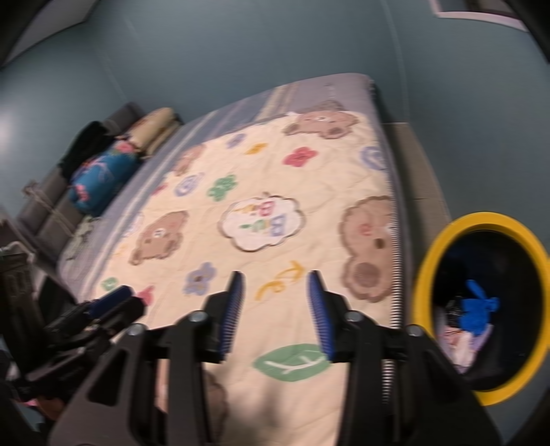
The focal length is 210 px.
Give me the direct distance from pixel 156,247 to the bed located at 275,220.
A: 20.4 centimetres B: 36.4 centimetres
B
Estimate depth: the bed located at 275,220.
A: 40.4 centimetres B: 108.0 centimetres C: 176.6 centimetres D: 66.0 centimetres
A
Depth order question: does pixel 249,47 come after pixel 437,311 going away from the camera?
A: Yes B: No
A
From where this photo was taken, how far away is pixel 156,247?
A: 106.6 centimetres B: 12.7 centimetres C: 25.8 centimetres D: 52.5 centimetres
D
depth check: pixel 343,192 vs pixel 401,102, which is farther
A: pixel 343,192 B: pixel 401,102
B
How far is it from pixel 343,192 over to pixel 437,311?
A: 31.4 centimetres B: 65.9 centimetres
A
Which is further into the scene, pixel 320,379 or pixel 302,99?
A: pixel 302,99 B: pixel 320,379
A
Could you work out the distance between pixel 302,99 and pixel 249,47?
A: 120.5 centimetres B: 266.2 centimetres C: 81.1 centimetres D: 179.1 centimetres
C
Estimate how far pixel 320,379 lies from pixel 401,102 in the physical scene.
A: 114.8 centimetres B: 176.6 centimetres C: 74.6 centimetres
B
